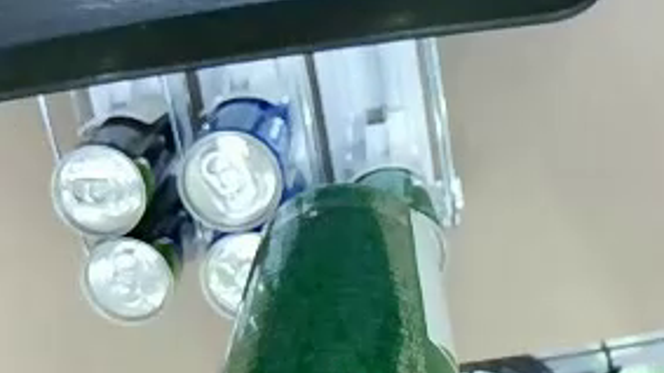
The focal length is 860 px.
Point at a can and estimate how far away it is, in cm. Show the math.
Position in the image: (235, 163)
Opposite edges: (181, 159), (282, 169)
Span in pixels = √((282 − 181)² + (169 − 159)²) = 101 px
Actual span ≈ 5.0 cm
Depth = focal length × actual span ÷ span in pixels = 860 × 5.0 ÷ 101 = 42.6 cm
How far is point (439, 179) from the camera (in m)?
0.564
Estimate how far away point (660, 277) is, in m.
0.593
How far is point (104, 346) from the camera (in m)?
0.608
